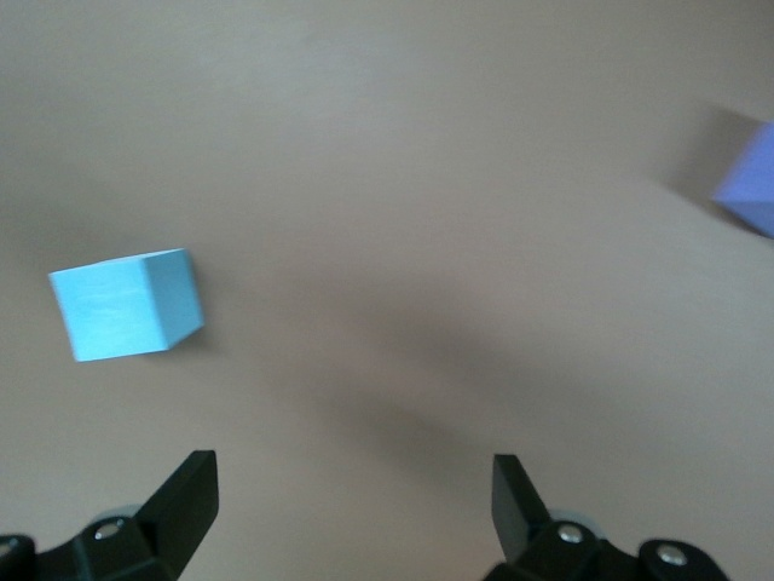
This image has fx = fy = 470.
<question>Measuring how far the small matte sky-blue cube at (133, 305) is from the blue block at (745, 193), with the tape's end hooked on the blue block at (745, 193), which way does the tape run across the photo: right or left?</question>
<answer>Left</answer>
<question>Scanning upward from the bottom edge of the image, which of the blue block at (745, 193) or the small matte sky-blue cube at (133, 305) do you hit first?</question>
<answer>The small matte sky-blue cube</answer>
<question>If a finger tracing straight across the picture must touch the blue block at (745, 193) before the small matte sky-blue cube at (133, 305), does it start from the right or left?</question>
<answer>Right</answer>
